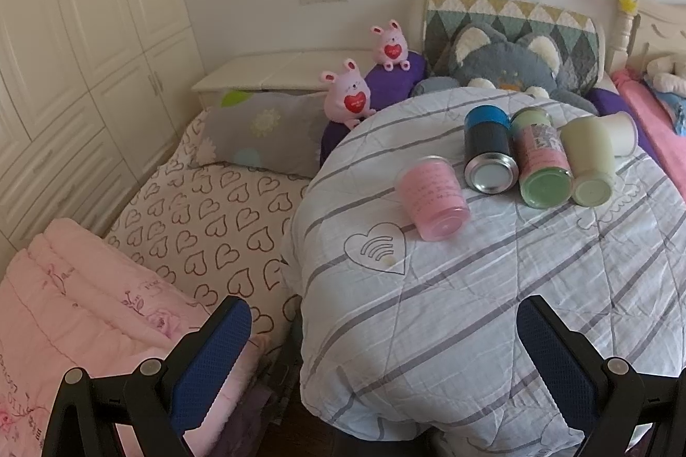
<question>Suppose the pink cup seen at (428, 186) and the white cup seen at (621, 127) switched positions. On which side of the pink cup seen at (428, 186) would the white cup seen at (621, 127) then be, left or right?</question>
<answer>Left.</answer>
<question>If the pink cup seen at (428, 186) and the white cup seen at (621, 127) traded places, would the pink cup seen at (428, 186) end up to the left or right of the white cup seen at (621, 127)?</question>
<answer>Right.</answer>
